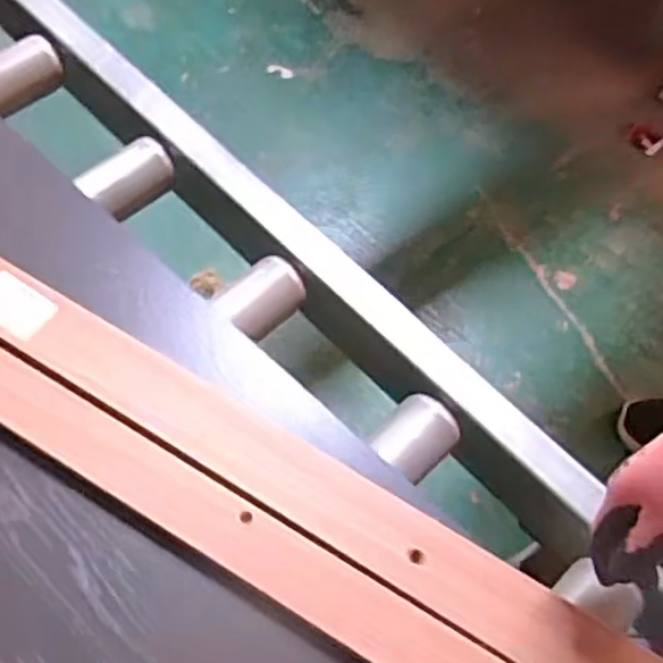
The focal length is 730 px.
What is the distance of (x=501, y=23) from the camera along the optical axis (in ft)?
4.55

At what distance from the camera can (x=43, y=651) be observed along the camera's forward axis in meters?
0.48

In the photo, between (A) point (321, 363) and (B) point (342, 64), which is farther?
(B) point (342, 64)

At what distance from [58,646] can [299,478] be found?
20.9cm

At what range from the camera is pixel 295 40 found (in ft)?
4.41

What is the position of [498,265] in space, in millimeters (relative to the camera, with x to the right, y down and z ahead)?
(248, -97, 1129)

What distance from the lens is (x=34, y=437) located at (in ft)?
1.78

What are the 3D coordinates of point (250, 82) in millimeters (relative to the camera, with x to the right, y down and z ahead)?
(-142, -423, 1266)

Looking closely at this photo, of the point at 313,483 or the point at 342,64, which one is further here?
the point at 342,64

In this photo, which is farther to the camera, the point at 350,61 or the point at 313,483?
the point at 350,61

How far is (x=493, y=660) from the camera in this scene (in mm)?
504

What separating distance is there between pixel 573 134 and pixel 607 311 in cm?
36.8

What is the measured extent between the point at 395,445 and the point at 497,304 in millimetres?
531

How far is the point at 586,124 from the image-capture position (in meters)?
1.37

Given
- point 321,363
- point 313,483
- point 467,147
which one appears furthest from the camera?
point 467,147

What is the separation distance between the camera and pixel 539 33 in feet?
4.53

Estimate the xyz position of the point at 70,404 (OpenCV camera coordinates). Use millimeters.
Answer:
(-204, 58, 552)

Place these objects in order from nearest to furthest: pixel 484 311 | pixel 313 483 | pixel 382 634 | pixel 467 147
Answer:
1. pixel 382 634
2. pixel 313 483
3. pixel 484 311
4. pixel 467 147

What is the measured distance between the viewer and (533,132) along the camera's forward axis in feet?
4.31

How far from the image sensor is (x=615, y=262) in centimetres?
116.2

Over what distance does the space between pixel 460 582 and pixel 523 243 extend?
733mm

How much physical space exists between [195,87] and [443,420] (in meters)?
0.86

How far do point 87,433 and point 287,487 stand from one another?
160 mm
